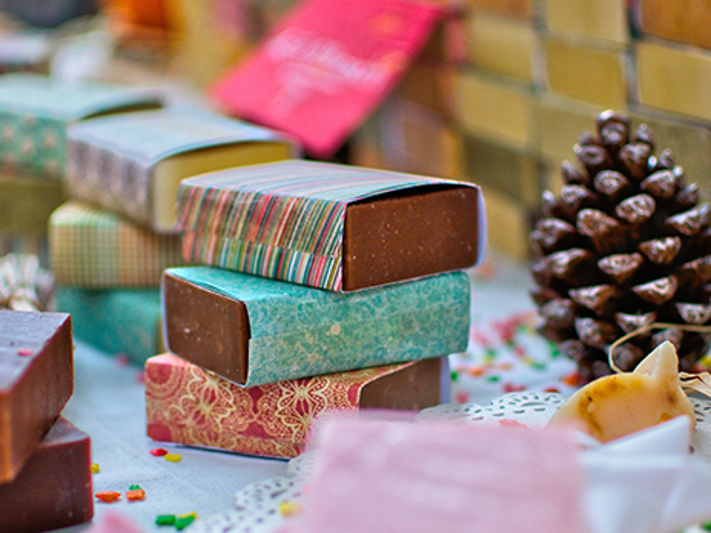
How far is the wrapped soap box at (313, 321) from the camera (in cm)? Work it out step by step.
Opposite edges: (164, 325), (469, 333)
Actual size: about 10.2 cm
Size in pixels = sqrt((469 - 164)^2 + (333 - 325)^2) = 305 px
Focal length: about 2330 px
Distance from the camera = focal length * actual size / size in pixels = 2330 * 10.2 / 305 = 77.9 cm
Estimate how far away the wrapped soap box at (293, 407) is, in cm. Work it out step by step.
Opposite edges: (144, 393), (445, 399)
Actual size: about 10.1 cm
Size in pixels = sqrt((445 - 144)^2 + (399 - 393)^2) = 301 px
Distance from the camera = focal length * actual size / size in pixels = 2330 * 10.1 / 301 = 78.2 cm
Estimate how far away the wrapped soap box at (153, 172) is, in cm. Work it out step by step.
Opposite edges: (65, 154), (297, 154)
Actual size: about 8.7 cm
Size in pixels = 297 - 65 = 232 px
Distance from the camera = focal length * actual size / size in pixels = 2330 * 8.7 / 232 = 87.4 cm
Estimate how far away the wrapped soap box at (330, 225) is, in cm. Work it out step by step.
Opposite edges: (175, 209), (484, 240)
Actual size: about 10.4 cm
Size in pixels = sqrt((484 - 175)^2 + (240 - 209)^2) = 311 px
Distance from the camera = focal length * actual size / size in pixels = 2330 * 10.4 / 311 = 77.9 cm
